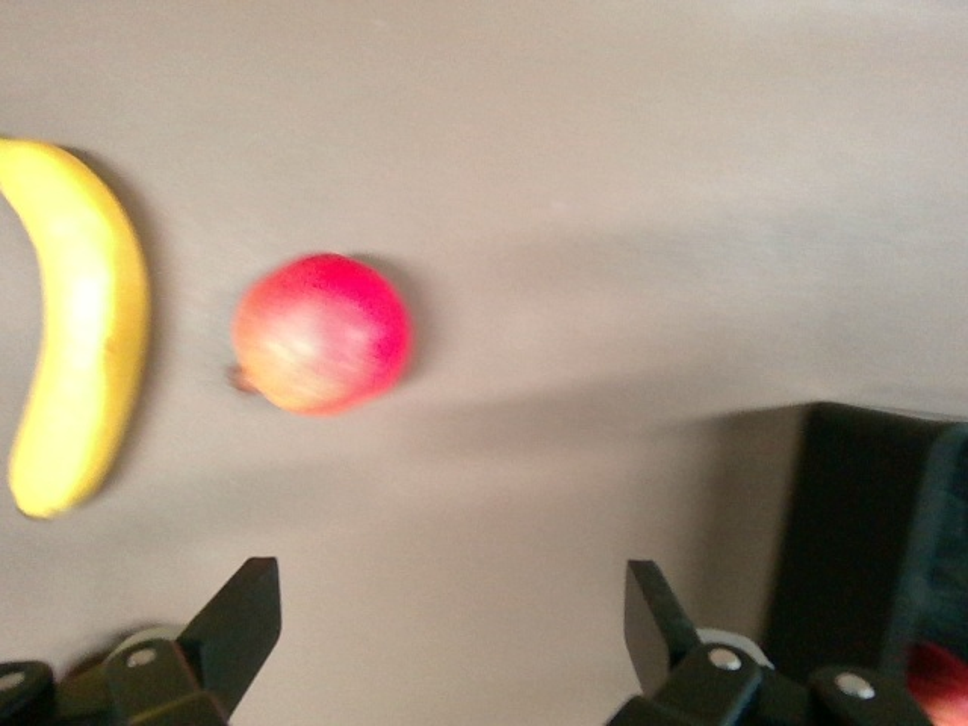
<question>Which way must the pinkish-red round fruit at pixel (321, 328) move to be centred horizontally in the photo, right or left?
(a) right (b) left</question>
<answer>a</answer>
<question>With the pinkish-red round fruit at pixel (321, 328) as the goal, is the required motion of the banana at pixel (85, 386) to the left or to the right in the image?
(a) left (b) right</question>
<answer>b</answer>
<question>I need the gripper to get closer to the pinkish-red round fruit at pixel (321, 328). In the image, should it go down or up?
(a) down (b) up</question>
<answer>b</answer>
